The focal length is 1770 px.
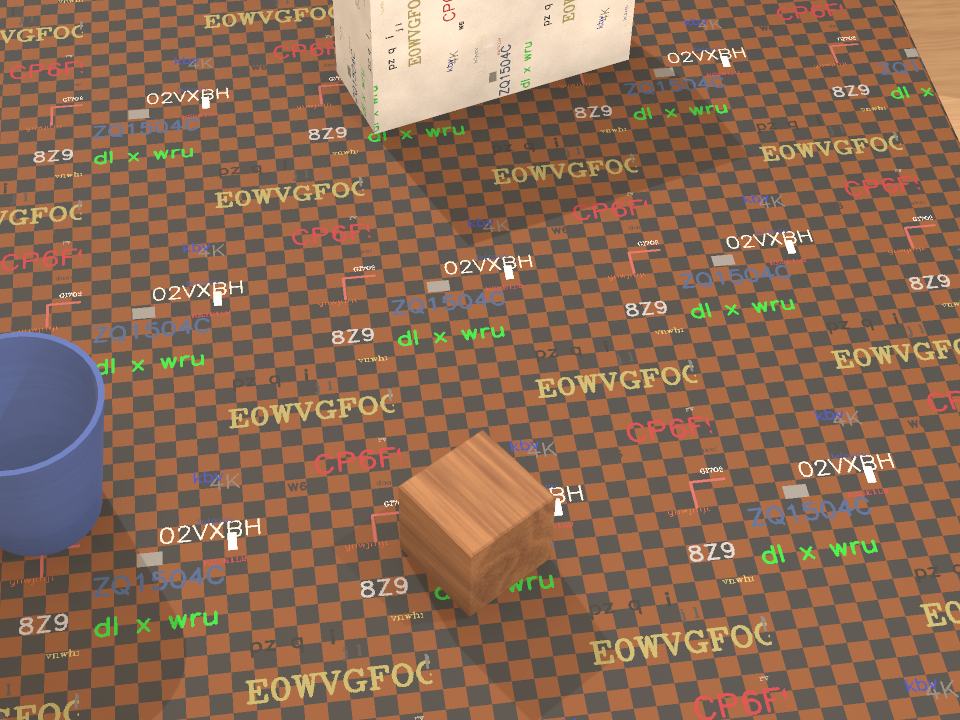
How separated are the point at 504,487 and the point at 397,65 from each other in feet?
1.025

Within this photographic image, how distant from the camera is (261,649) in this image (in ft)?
2.753

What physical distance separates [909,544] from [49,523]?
42.2cm

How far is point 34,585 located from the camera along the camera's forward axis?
0.860 m

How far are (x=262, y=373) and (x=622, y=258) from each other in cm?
21.6

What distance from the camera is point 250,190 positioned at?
103.8 cm

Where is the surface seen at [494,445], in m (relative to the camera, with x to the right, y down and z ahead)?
(0.007, 0.041, 0.854)

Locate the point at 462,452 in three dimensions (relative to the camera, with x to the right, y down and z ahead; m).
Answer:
(-0.008, 0.044, 0.850)

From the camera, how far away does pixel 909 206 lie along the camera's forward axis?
103.9 cm

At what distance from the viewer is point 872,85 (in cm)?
110.8

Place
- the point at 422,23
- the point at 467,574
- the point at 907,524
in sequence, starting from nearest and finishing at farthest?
1. the point at 467,574
2. the point at 907,524
3. the point at 422,23

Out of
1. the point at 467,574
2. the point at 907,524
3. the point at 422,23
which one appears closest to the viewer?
the point at 467,574

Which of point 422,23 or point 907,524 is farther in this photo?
point 422,23

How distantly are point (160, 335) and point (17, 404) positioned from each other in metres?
0.108

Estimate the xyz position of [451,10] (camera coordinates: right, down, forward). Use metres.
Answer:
(-0.016, -0.202, 1.025)

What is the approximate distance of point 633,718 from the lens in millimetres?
819

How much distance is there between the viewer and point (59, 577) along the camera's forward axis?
2.831 ft

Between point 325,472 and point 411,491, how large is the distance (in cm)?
8.6

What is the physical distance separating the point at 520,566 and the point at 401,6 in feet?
1.122

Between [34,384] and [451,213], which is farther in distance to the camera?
[451,213]

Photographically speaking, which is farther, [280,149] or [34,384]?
[280,149]

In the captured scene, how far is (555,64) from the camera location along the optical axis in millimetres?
1094

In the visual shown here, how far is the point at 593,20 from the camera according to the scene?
1.080 m
